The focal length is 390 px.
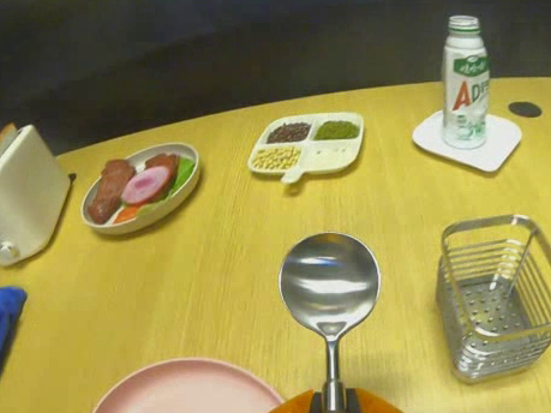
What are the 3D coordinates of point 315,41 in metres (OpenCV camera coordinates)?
(0.059, -0.337, 0.642)

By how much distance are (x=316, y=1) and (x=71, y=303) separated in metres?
0.63

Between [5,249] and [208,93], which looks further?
[208,93]

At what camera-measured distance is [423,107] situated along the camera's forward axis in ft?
1.90

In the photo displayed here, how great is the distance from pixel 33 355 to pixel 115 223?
211mm

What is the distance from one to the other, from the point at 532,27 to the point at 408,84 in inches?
11.11

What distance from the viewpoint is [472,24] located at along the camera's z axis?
35.8cm

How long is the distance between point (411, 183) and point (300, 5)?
1.387 ft

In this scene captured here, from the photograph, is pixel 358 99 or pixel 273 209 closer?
pixel 273 209

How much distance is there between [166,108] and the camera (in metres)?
0.76

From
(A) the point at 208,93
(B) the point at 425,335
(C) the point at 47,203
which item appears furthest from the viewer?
(A) the point at 208,93

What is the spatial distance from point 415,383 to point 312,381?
0.254ft

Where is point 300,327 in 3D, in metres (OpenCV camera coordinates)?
(0.019, 0.114, 0.312)

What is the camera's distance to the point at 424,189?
41.5 cm

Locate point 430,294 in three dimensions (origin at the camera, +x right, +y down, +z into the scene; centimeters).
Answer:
(12.8, 8.4, 30.1)

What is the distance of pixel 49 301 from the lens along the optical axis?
1.389 ft

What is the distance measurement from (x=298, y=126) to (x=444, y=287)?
0.40m

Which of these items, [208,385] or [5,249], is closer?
[208,385]

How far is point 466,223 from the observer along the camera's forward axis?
9.10 inches

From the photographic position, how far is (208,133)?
68.0 cm

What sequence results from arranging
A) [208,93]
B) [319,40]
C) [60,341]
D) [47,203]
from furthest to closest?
1. [208,93]
2. [319,40]
3. [47,203]
4. [60,341]

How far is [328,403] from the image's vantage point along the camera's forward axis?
0.390 feet

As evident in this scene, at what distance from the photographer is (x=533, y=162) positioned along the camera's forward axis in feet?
1.33
